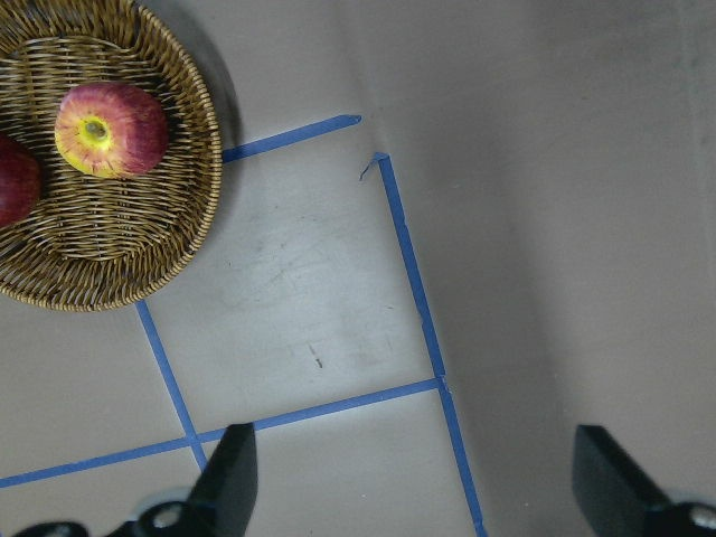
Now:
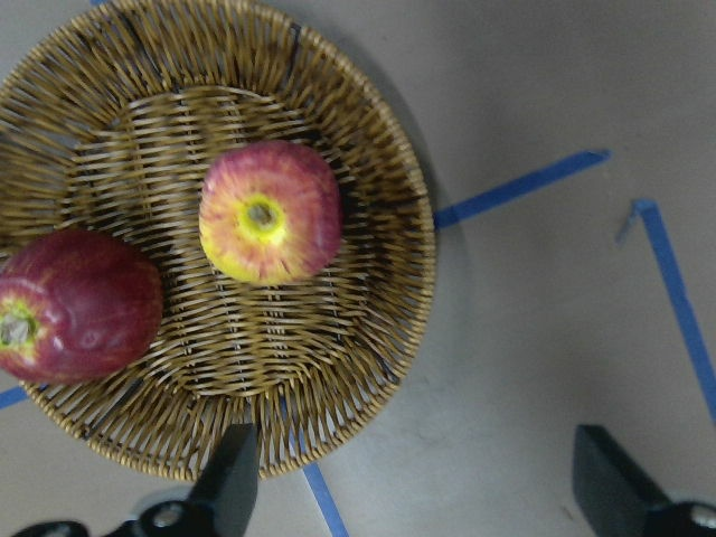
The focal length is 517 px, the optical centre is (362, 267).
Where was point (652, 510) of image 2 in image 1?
on the gripper
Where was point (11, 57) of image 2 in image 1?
out of view
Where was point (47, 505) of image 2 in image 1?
out of view
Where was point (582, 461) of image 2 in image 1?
on the gripper
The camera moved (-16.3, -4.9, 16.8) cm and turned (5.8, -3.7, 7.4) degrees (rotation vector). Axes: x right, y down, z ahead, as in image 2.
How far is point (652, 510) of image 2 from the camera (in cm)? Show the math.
Match in image 1: it moves with the camera, so can't triangulate
Depth ≈ 10.8 cm
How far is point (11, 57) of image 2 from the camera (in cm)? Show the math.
Match in image 1: out of view, so can't triangulate
Depth ≈ 27.2 cm
